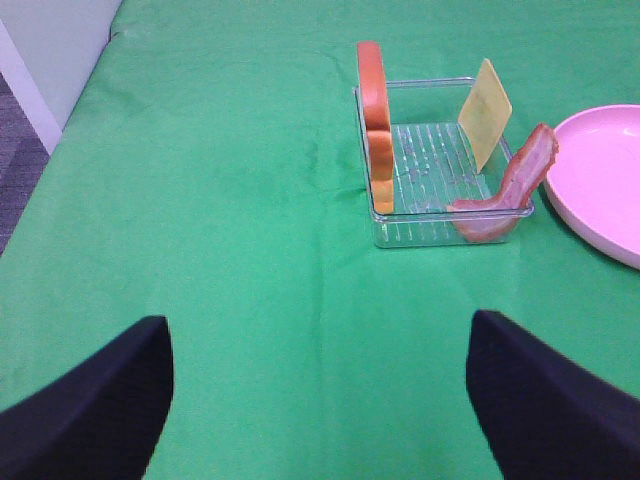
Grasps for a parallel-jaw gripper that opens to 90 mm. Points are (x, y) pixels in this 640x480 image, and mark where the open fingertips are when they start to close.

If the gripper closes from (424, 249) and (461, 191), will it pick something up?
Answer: Yes

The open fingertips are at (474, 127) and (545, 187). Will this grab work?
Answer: No

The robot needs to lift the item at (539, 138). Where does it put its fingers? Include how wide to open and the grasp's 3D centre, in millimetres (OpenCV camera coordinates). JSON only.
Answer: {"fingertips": [[455, 146], [561, 165]], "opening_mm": 85, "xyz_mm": [160, -52, 419]}

